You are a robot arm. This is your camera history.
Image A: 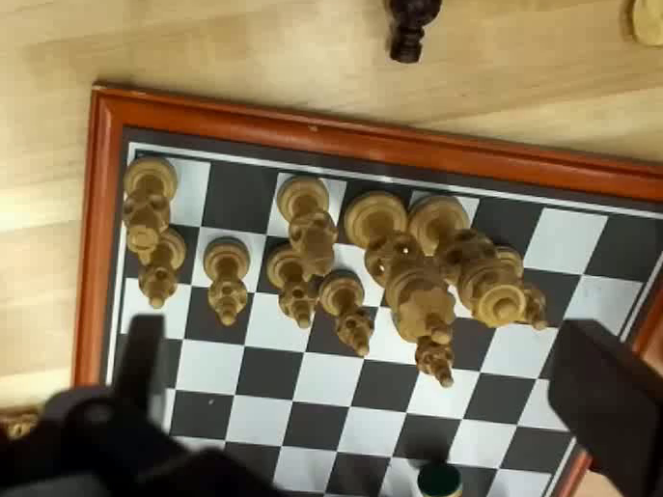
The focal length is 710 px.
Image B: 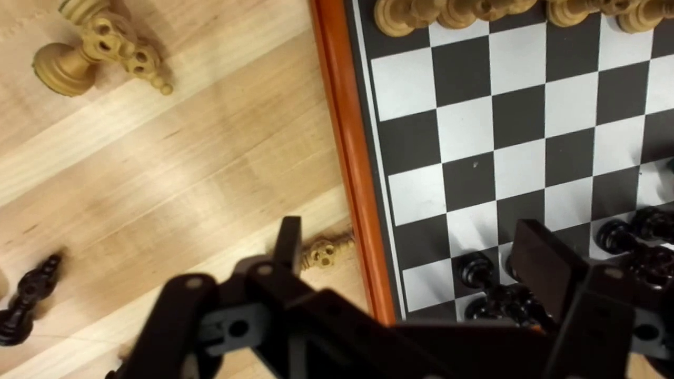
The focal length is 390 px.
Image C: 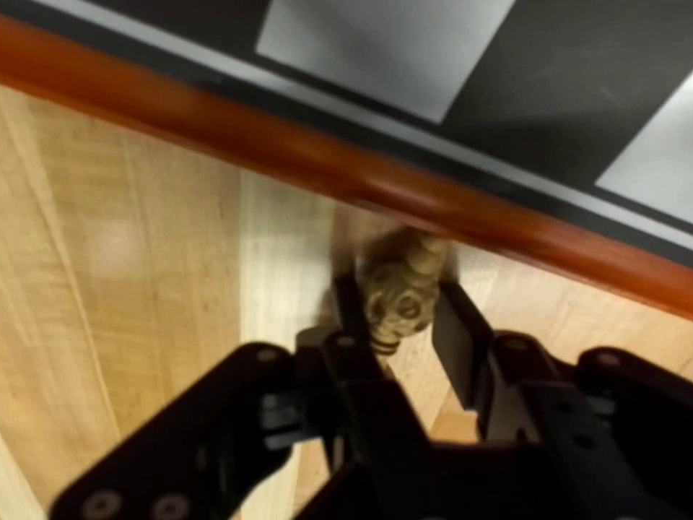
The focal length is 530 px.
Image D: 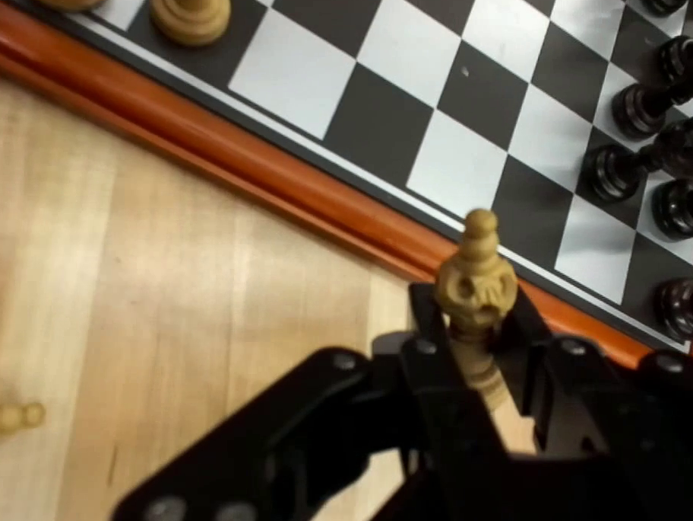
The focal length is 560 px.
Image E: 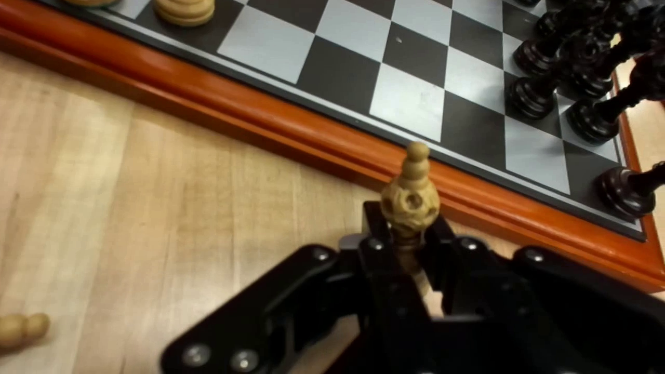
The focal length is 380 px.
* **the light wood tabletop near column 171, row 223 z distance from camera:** 0.161 m
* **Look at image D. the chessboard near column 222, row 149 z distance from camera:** 0.209 m
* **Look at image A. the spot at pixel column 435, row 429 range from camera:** 0.499 m
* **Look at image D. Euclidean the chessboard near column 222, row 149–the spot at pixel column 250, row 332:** 0.071 m
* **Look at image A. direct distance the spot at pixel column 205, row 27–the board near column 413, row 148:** 0.134 m
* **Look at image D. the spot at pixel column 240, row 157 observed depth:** 0.211 m
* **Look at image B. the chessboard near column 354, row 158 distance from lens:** 0.263 m
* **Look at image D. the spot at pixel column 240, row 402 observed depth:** 0.215 m
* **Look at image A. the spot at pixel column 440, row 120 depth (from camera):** 0.425 m
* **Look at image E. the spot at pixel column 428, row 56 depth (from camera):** 0.228 m
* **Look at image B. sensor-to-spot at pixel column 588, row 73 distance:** 0.267 m
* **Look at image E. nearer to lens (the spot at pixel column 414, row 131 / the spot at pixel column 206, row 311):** the spot at pixel column 206, row 311
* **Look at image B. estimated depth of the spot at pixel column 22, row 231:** 0.265 m
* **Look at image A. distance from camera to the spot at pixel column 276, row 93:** 0.401 m
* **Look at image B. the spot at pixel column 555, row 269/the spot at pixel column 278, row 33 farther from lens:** the spot at pixel column 278, row 33
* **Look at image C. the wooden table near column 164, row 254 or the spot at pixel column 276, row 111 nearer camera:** the spot at pixel column 276, row 111
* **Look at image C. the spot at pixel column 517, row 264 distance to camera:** 0.161 m
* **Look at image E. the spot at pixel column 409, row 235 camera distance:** 0.147 m
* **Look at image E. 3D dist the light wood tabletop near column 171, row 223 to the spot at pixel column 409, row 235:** 0.099 m
